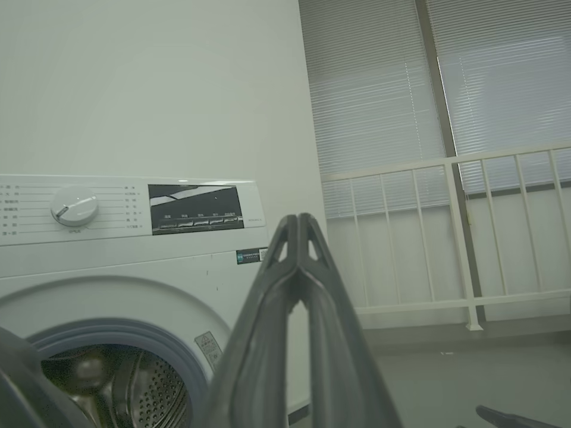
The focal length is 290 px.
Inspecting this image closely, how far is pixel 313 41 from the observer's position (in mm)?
1760

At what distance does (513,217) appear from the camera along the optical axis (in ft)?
5.084

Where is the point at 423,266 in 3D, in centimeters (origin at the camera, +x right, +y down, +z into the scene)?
(86.1, 33.1, 179.6)

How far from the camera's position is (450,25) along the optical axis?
154.3 centimetres

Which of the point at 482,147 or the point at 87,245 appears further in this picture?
the point at 482,147

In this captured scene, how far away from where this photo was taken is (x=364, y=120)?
1729 millimetres

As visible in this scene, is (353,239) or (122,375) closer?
(122,375)

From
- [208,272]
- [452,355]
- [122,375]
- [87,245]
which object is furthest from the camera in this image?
[452,355]

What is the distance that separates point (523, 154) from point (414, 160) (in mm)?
578

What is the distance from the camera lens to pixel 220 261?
1.655 feet

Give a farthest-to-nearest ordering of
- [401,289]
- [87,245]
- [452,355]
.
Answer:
1. [401,289]
2. [452,355]
3. [87,245]

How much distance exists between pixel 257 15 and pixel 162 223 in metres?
1.138

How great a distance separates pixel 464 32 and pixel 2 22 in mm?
1994

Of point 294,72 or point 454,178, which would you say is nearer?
point 294,72

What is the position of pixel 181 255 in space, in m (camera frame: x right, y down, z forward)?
(-0.164, 0.066, 0.474)

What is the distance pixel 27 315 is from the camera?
38.0 centimetres

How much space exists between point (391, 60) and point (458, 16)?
0.430 metres

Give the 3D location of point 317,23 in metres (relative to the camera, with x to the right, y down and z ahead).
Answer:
(0.192, -1.173, 1.741)

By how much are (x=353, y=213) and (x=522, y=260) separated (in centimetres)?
99.4

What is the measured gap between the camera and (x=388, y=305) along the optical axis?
1.900 meters

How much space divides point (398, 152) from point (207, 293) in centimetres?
152.8

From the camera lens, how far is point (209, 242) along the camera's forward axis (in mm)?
500

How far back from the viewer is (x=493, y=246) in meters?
1.603
